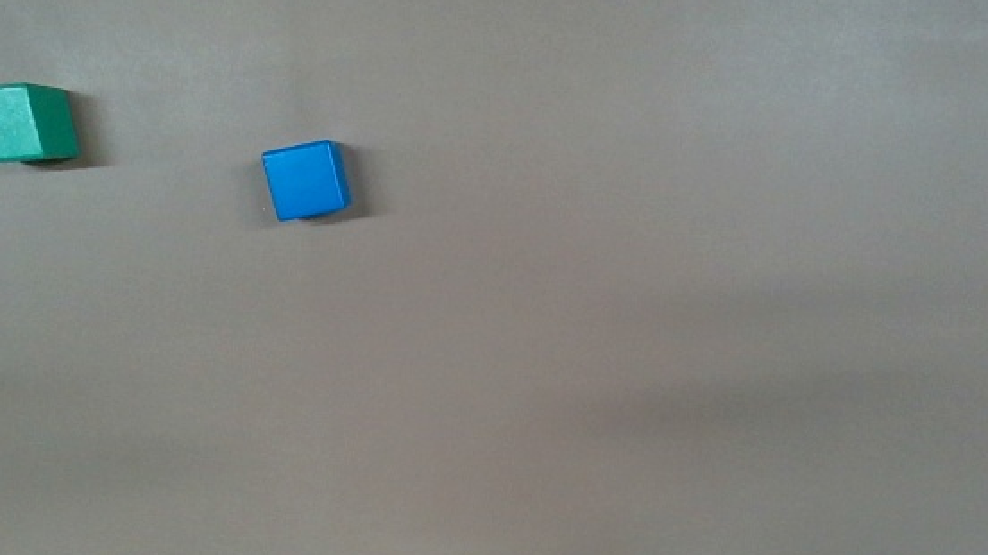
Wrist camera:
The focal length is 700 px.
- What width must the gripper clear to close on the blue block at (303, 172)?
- 5.4 cm
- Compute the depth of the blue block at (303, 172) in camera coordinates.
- 49.2 cm
